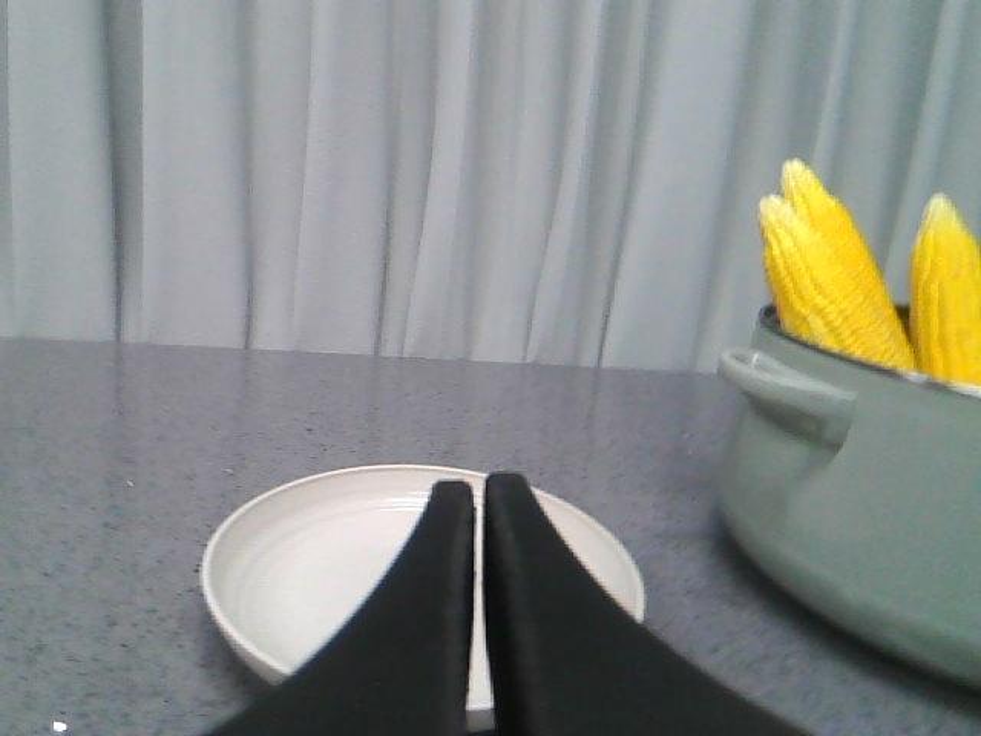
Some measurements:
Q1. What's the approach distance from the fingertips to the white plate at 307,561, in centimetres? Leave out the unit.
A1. 20

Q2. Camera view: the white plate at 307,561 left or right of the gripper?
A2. left

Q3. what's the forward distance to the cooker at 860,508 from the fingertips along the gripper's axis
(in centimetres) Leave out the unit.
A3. 18

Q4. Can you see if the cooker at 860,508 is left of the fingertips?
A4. no

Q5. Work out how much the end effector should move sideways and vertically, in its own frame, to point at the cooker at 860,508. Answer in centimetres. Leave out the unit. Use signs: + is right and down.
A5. (17, 12)

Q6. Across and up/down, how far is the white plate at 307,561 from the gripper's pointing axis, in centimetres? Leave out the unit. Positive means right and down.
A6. (-8, 17)

